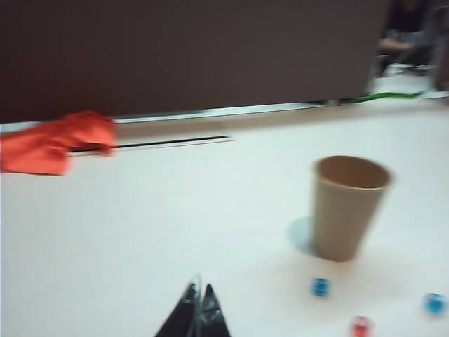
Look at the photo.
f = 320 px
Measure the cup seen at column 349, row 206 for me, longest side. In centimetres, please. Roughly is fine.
approx. 11 centimeters
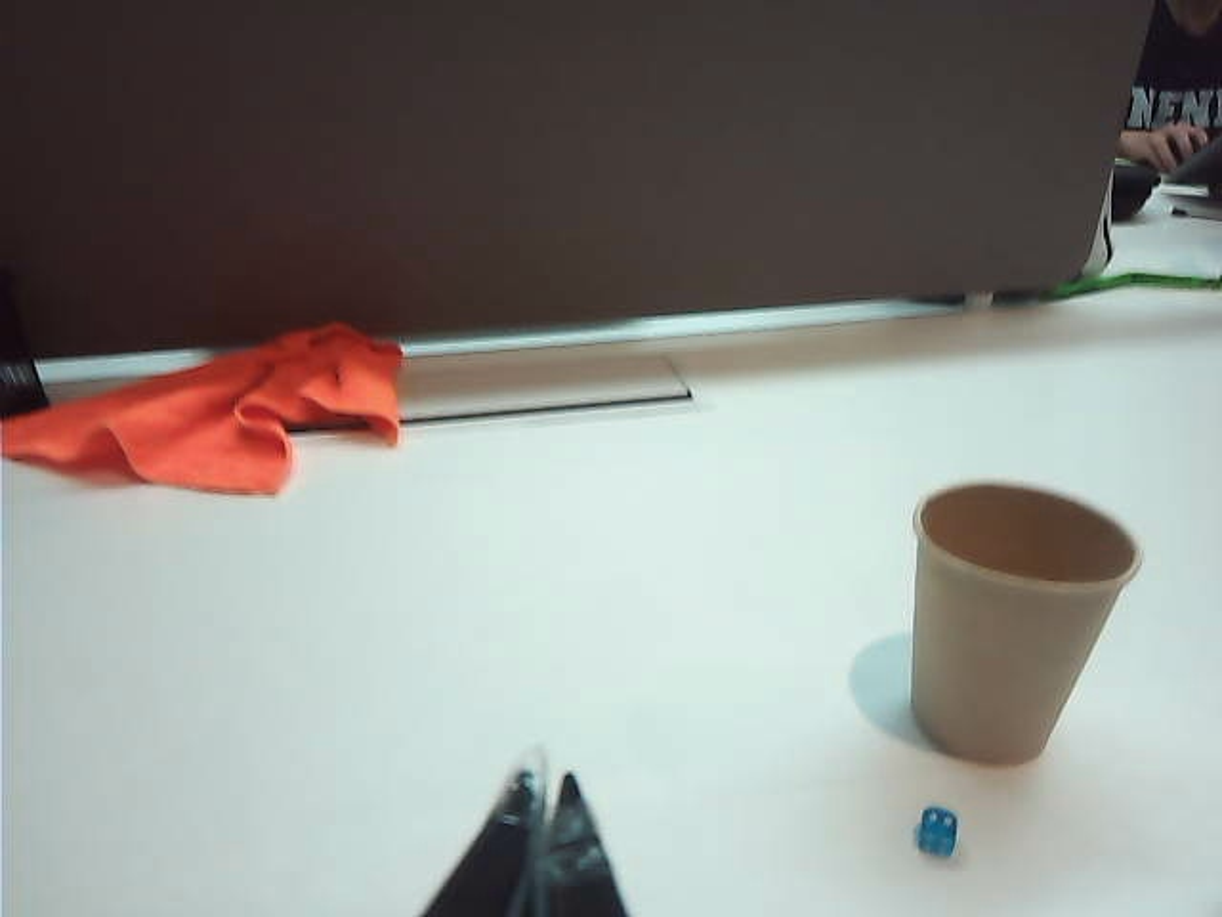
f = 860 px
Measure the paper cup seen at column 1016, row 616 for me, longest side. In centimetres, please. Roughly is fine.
approx. 11 centimeters
